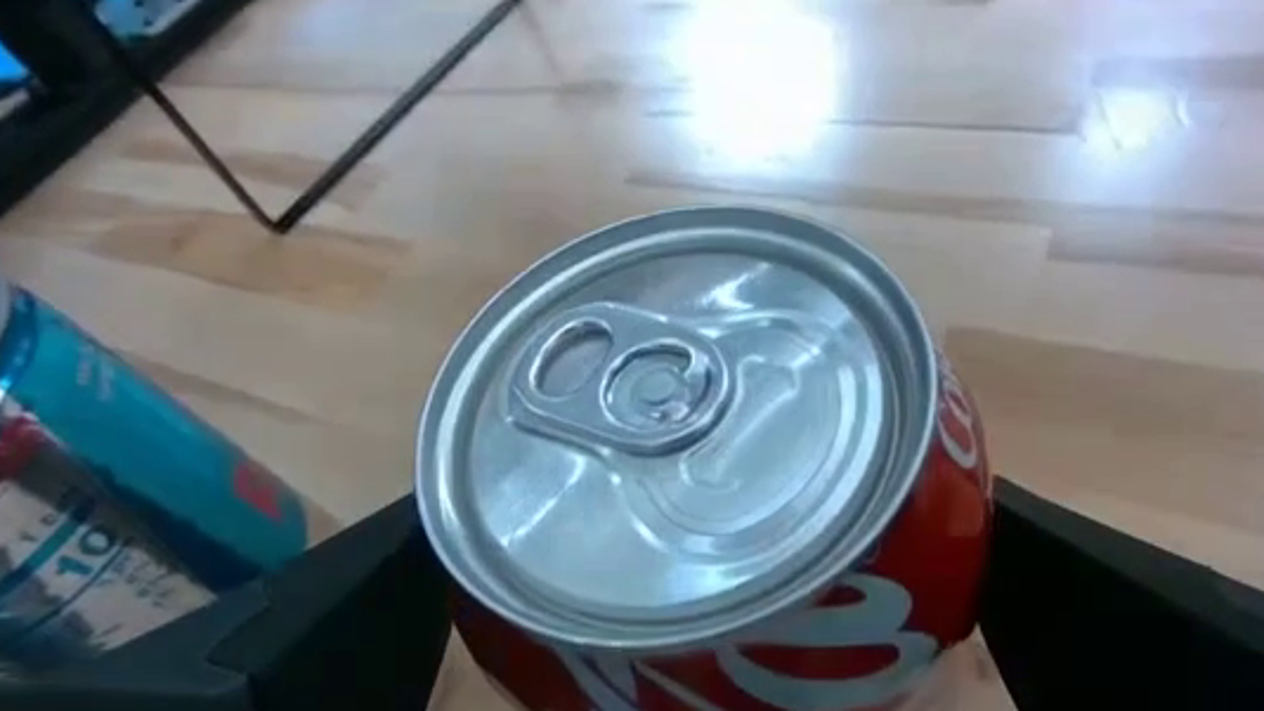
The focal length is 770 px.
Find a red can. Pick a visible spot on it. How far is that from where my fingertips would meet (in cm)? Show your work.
Where the fingertips would meet: pixel (736, 523), depth ~ 10.9 cm
Red can: pixel (717, 501), depth ~ 7.7 cm
Forward = object depth - fingertip depth = 7.7 - 10.9 = -3.2 cm
Right of the fingertips ~ -0.5 cm
Down from the fingertips ~ -0.8 cm
Total distance = sqrt(forward**2 + right**2 + down**2) = sqrt((-3.2)**2 + (-0.5)**2 + (-0.8)**2) = 3.3 cm
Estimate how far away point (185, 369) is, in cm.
28.9
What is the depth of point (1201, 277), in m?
0.192
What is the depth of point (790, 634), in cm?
7.2
